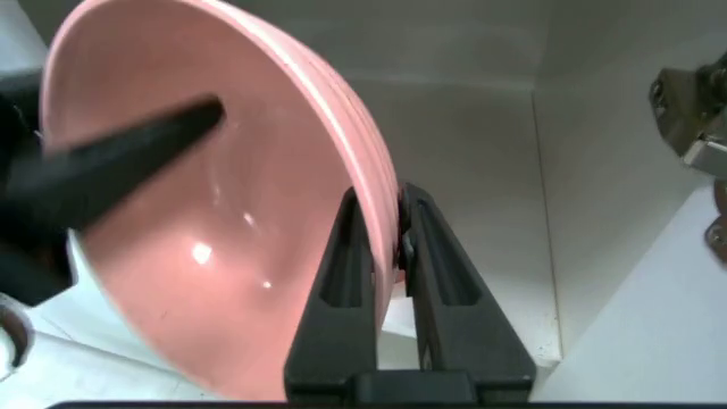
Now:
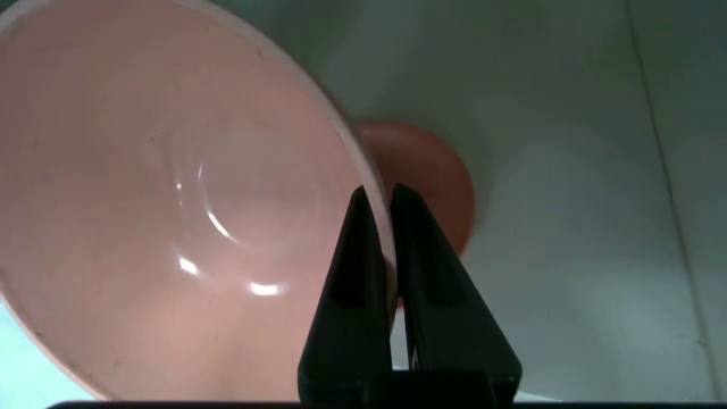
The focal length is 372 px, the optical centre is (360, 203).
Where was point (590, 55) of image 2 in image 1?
[516, 163]
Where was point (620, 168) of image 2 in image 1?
[525, 227]
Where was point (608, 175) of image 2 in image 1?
[518, 229]
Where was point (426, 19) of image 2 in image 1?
[419, 124]
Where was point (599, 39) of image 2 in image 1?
[521, 155]
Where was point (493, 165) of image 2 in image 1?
[454, 216]
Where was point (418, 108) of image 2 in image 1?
[411, 177]
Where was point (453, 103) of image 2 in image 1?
[433, 177]
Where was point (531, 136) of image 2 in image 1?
[478, 203]
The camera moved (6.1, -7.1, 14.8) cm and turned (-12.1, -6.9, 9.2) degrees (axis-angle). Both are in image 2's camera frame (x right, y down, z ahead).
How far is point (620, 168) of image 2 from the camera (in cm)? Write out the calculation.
Match in image 1: (525, 227)
Lens distortion: small
With the camera's turn undone = (525, 227) rotated by (12.1, 6.9, -9.2) degrees = (581, 114)
Disparity in y = 114 - 168 = -54 px
Pixels from centre = 114 - 203 = -89 px
Depth = (focal length · move down - pixels from centre · move ahead) / disparity = (372 · (-7.1) - (-89) · 14.8) / (-54) = (-2641.2 - (-1317.2)) / (-54) = -1324 / (-54) = 24.5 cm
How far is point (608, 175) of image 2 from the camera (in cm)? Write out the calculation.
Match in image 1: (518, 229)
Lens distortion: small
With the camera's turn undone = (518, 229) rotated by (12.1, 6.9, -9.2) degrees = (573, 118)
Disparity in y = 118 - 175 = -57 px
Pixels from centre = 118 - 203 = -85 px
Depth = (focal length · move down - pixels from centre · move ahead) / disparity = (372 · (-7.1) - (-85) · 14.8) / (-57) = (-2641.2 - (-1258)) / (-57) = -1383.2 / (-57) = 24.3 cm
